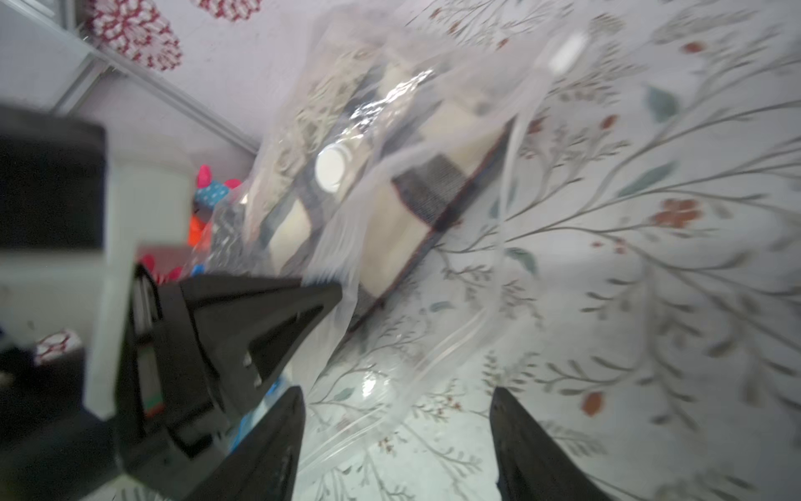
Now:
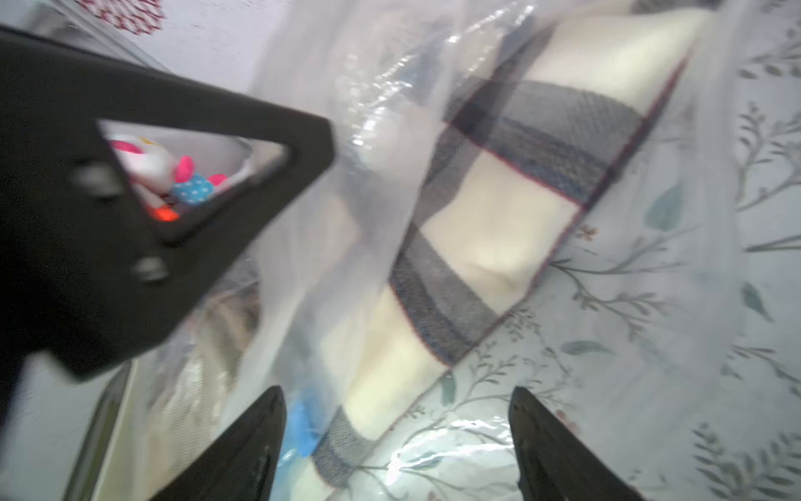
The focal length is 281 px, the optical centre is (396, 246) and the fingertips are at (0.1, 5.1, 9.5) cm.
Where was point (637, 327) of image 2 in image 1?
[471, 290]
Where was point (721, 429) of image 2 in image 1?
[499, 353]
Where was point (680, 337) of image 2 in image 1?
[491, 295]
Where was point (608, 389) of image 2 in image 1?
[449, 334]
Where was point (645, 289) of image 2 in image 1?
[480, 262]
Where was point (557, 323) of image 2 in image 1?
[430, 290]
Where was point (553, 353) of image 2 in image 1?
[424, 312]
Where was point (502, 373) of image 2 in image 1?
[394, 328]
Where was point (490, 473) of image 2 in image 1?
[378, 397]
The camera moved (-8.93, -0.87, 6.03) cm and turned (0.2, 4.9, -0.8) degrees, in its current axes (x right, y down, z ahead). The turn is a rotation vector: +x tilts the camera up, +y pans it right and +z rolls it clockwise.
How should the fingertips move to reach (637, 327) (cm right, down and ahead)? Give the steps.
Match in image 1: (471, 290)
Lens distortion: small
Corrected for the turn = (471, 290) rotated by (-0.2, -4.9, 0.8) degrees = (445, 291)
Shift in x = 445 - 637 = -192 px
Pixels from centre = 445 - 396 = 49 px
Depth = (focal length * move right - pixels from centre * move ahead) / shift = (281 * (-8.93) - 49 * 6.03) / (-192) = (-2509.33 - 295.47) / (-192) = -2804.8 / (-192) = 14.6 cm
Right of the camera: about 12.6 cm
Down from the camera: about 3.9 cm
Offset = (right, down, depth) - fingertips = (12.6, 3.9, 14.6) - (0.1, 5.1, 9.5) = (12.5, -1.2, 5.1) cm
Between the fingers? no
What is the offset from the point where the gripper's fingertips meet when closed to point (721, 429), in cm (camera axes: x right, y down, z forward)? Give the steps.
Match in image 1: (499, 353)
Lens distortion: small
Corrected for the turn = (499, 353) rotated by (-0.2, -4.9, 0.8) degrees = (471, 352)
Shift in x = 471 - 721 = -250 px
Pixels from centre = 471 - 396 = 75 px
Depth = (focal length * move right - pixels from centre * move ahead) / shift = (281 * (-8.93) - 75 * 6.03) / (-250) = (-2509.33 - 452.25) / (-250) = -2961.58 / (-250) = 11.8 cm
Right of the camera: about 13.7 cm
Down from the camera: about 7.2 cm
Offset = (right, down, depth) - fingertips = (13.7, 7.2, 11.8) - (0.1, 5.1, 9.5) = (13.6, 2.1, 2.3) cm
Between the fingers? no
